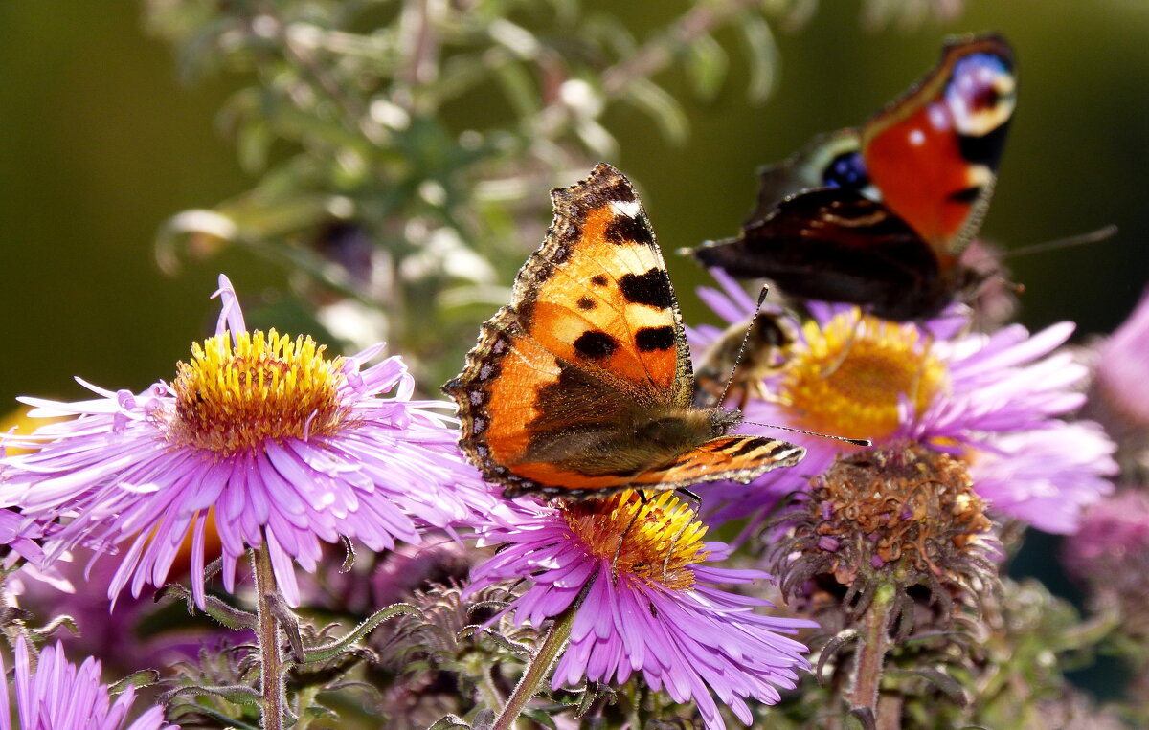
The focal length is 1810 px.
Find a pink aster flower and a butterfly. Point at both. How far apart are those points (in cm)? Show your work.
Pink aster flower: pixel (931, 406), depth: about 16.5 cm
Butterfly: pixel (596, 367), depth: about 15.9 cm
Gap across the image: about 3.1 cm
Depth gap = 16.5 - 15.9 = 0.6 cm
Straight-line distance = sqrt(gap across the image^2 + depth gap^2) = sqrt(3.1^2 + 0.6^2) = 3.2 cm
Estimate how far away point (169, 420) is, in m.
0.137
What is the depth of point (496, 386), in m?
0.151
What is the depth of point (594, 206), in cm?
15.4
